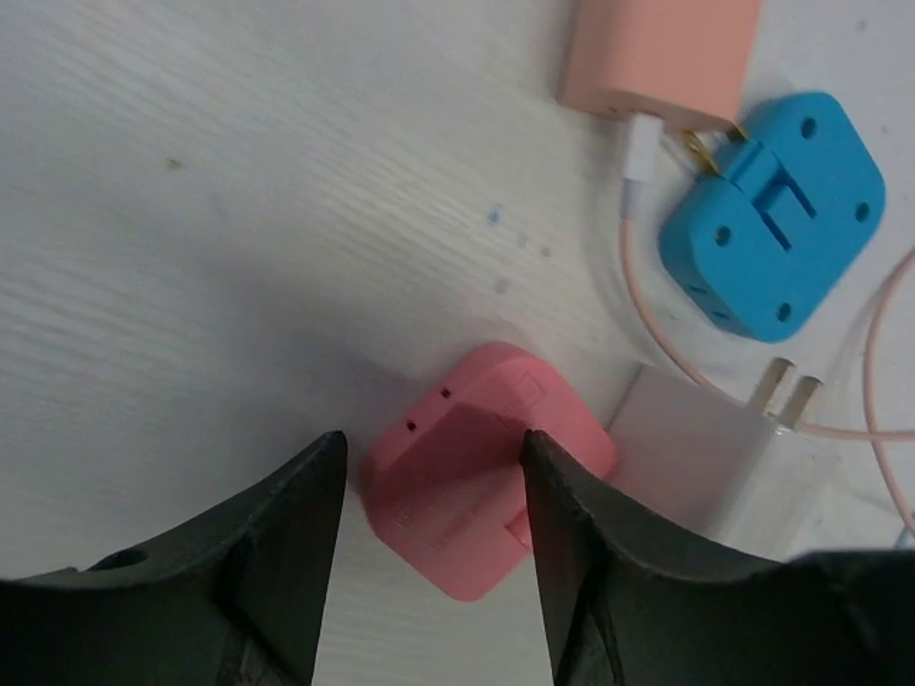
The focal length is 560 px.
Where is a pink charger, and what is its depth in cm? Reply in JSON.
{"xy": [443, 479], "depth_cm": 14.5}
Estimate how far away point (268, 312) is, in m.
0.137
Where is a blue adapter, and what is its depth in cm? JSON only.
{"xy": [769, 229], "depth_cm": 16.2}
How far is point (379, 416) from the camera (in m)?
0.153
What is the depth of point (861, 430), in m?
0.218
